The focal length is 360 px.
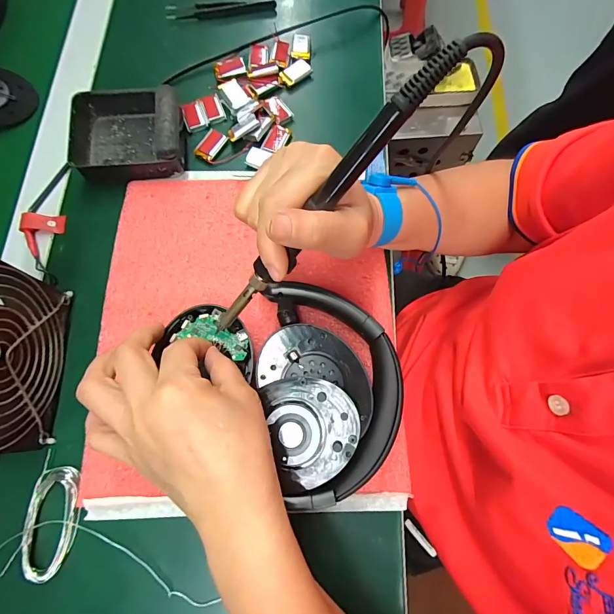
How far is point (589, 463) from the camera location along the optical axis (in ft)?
0.61

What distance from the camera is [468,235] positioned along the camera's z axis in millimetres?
317

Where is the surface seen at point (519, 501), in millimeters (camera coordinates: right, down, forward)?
(123, 113, 211)

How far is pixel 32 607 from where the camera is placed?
9.41 inches

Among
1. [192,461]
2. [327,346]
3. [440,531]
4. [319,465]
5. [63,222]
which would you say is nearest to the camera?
[192,461]

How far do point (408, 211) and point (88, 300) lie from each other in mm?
277

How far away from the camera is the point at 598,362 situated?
0.635ft

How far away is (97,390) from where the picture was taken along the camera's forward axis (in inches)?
8.11

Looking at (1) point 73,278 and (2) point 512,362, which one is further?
(1) point 73,278

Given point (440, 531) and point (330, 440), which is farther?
point (440, 531)

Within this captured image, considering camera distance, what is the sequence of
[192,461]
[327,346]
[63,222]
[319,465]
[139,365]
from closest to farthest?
[192,461] → [139,365] → [319,465] → [327,346] → [63,222]

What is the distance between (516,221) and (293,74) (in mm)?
263

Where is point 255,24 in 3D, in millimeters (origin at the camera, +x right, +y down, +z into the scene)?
(-58, -321, 415)

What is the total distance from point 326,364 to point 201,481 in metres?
0.11

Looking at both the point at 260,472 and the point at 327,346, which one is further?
the point at 327,346

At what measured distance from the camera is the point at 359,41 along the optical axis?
0.41 m

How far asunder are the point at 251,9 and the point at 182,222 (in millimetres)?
277

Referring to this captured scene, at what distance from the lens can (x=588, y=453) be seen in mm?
189

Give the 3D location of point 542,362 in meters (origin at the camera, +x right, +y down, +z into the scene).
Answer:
(0.151, 0.036, 0.234)

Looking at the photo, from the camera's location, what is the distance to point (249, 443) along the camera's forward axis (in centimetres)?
19.2

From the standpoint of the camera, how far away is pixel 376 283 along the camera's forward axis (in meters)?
0.30

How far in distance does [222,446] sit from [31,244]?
266 mm

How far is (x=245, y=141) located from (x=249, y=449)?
11.23 inches
